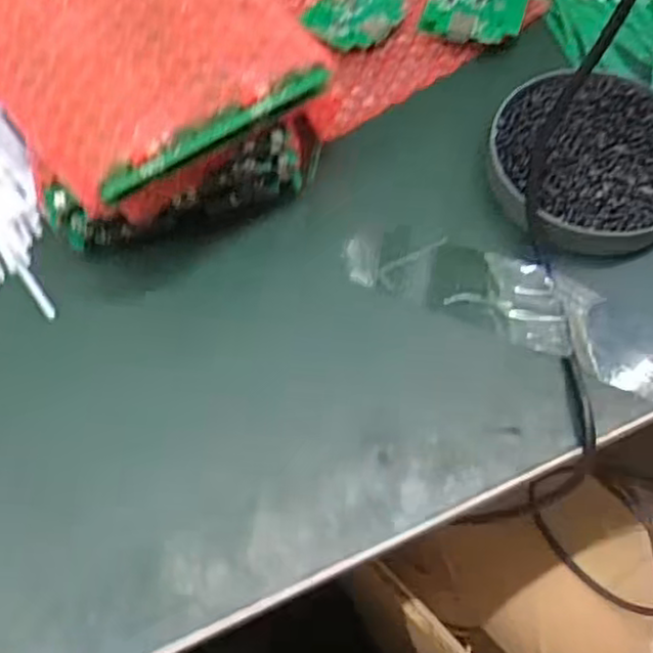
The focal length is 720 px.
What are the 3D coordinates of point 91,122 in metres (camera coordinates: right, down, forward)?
(-0.102, -0.089, 0.312)

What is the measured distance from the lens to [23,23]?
341mm

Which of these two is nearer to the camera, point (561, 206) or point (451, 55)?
point (561, 206)

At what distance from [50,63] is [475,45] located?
256 mm

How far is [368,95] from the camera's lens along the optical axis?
1.443ft

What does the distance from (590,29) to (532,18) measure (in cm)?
3.8

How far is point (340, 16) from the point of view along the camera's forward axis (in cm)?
46.3

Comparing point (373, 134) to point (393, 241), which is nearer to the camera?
point (393, 241)

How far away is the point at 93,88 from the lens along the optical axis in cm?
32.5

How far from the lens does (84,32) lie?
1.129 ft

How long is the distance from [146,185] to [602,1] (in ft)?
1.112

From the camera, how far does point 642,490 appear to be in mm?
592

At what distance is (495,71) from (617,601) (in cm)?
35.0

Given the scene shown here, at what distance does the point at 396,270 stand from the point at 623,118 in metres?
0.162

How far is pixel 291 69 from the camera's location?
343mm

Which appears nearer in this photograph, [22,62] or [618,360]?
[22,62]

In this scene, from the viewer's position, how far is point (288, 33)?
1.164 ft

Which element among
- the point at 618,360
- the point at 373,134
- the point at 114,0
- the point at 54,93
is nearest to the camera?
the point at 54,93

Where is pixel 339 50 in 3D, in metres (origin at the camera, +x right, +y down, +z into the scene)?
(0.008, -0.175, 0.455)

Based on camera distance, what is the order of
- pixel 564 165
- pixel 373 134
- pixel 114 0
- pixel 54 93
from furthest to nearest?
1. pixel 373 134
2. pixel 564 165
3. pixel 114 0
4. pixel 54 93

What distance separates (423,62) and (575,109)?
10.1 centimetres

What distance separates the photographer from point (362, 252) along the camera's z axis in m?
0.395

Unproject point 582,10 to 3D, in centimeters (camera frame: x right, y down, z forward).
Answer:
(16.8, -20.7, 47.1)
